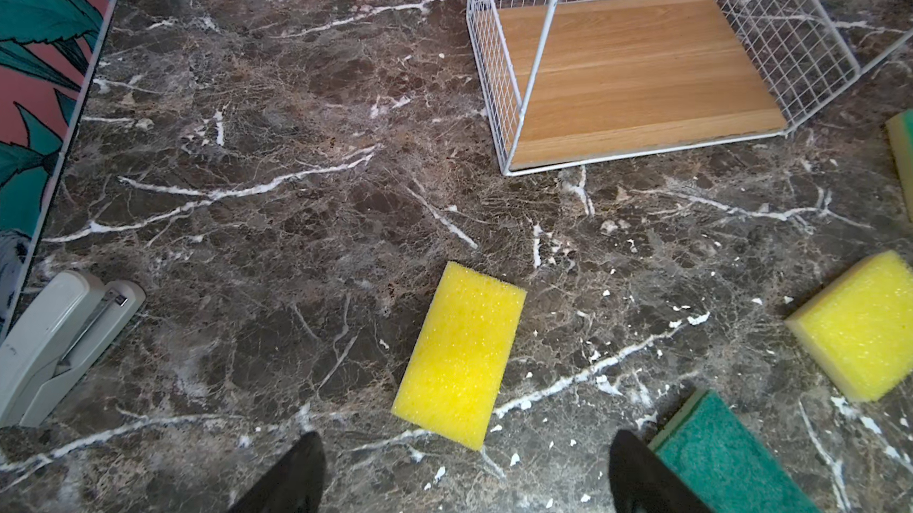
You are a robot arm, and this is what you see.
**Question:** my fingertips and the yellow sponge, less than 9 centimeters apart?
A. No
B. Yes
**Answer:** A

